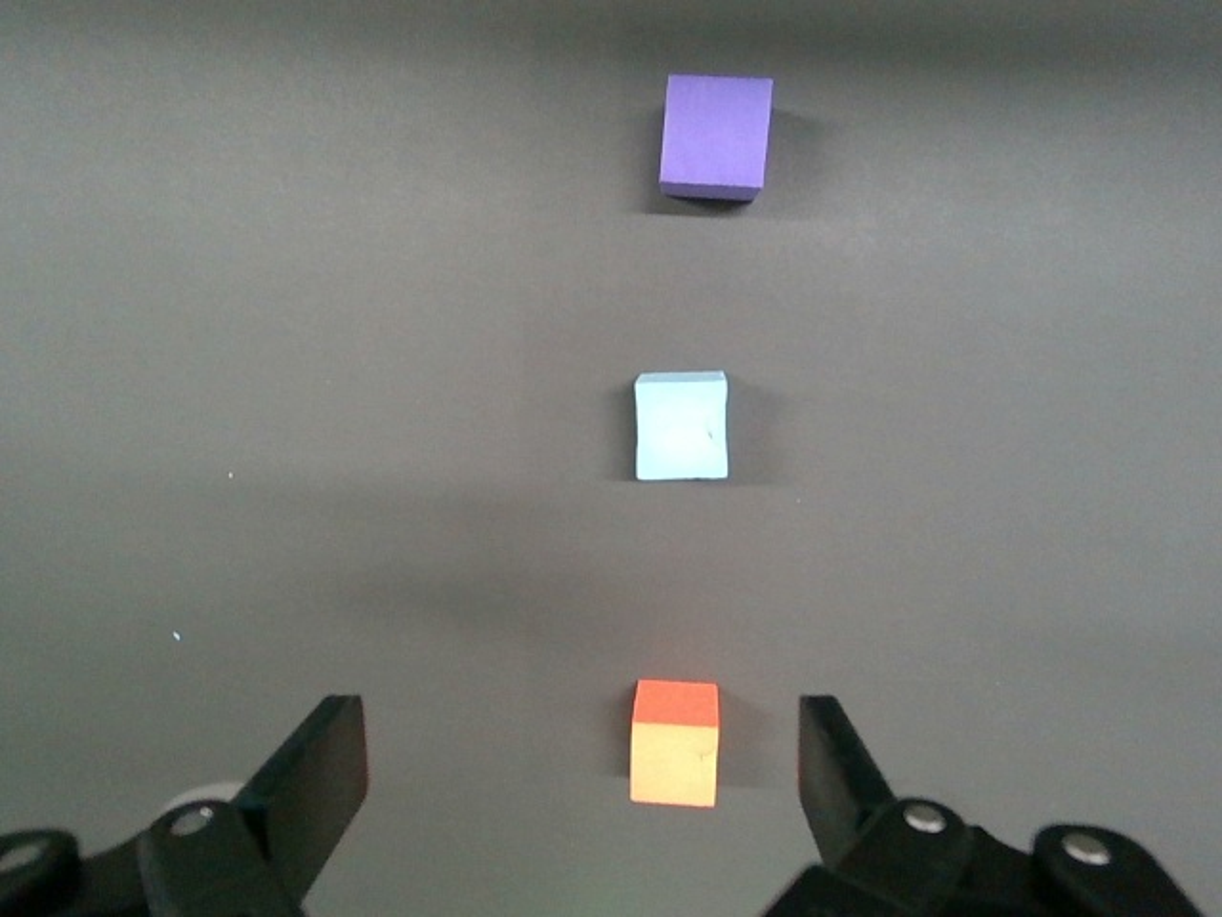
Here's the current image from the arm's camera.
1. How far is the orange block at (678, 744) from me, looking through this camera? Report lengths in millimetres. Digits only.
506
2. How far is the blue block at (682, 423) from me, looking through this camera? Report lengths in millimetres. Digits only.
464
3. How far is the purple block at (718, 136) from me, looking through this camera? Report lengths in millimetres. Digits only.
423
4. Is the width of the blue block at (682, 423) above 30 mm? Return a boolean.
true
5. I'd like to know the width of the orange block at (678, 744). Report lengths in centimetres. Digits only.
6.0
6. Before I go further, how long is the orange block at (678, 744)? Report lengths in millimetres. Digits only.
87
